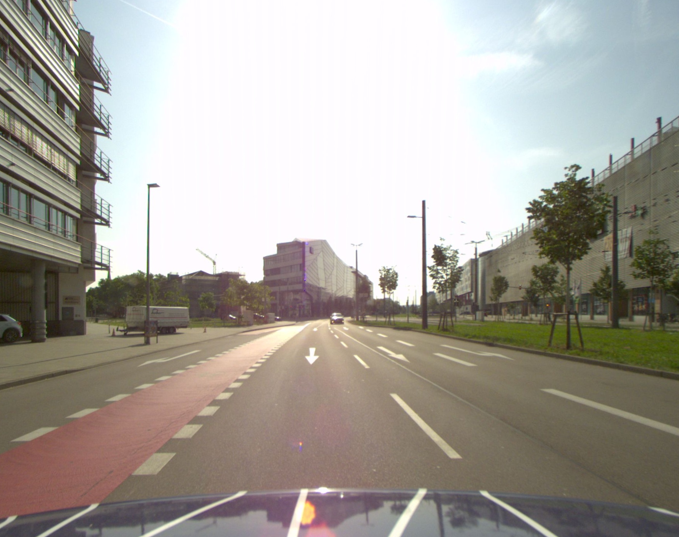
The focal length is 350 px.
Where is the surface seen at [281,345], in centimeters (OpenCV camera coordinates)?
(-309, 400, 1752)

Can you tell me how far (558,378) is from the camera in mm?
8502

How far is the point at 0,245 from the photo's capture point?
13.7 m

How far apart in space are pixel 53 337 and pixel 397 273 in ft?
95.1

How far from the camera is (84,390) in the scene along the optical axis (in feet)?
23.4

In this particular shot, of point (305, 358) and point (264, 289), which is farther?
point (264, 289)

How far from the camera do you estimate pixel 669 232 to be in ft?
151

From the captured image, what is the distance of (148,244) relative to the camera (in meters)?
18.2

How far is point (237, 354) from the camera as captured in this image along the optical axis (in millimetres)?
13631

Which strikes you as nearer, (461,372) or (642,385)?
(642,385)

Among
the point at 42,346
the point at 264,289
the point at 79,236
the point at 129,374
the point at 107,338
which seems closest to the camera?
the point at 129,374

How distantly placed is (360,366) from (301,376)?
2.26 meters

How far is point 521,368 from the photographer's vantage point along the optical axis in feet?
32.3

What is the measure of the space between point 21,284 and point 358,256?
43160 millimetres

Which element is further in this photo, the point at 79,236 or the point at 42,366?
the point at 79,236

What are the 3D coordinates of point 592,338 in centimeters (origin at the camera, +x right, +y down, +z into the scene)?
(1404, 404, 2087)

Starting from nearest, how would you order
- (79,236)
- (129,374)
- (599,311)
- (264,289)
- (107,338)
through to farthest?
1. (129,374)
2. (107,338)
3. (79,236)
4. (264,289)
5. (599,311)

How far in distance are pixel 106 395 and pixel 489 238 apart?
2663 cm

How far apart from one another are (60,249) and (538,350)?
2301 cm

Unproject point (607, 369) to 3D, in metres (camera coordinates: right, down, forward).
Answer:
(6.48, 2.53, 8.99)

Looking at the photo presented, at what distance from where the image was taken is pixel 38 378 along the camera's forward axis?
8.06 meters

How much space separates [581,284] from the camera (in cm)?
6292

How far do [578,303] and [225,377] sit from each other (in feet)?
250
